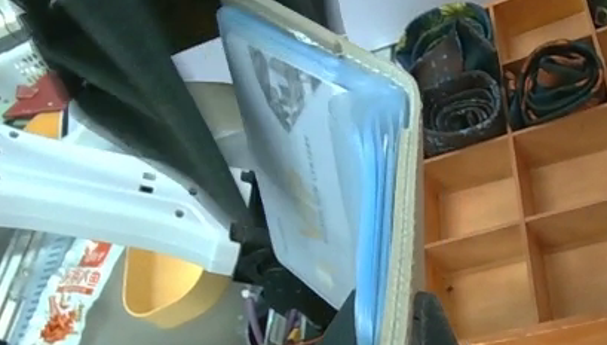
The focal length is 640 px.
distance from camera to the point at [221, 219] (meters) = 0.45
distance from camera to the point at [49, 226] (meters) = 0.45
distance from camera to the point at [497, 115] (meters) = 0.50
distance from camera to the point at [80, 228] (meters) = 0.45
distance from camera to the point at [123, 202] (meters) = 0.44
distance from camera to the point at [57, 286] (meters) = 0.80
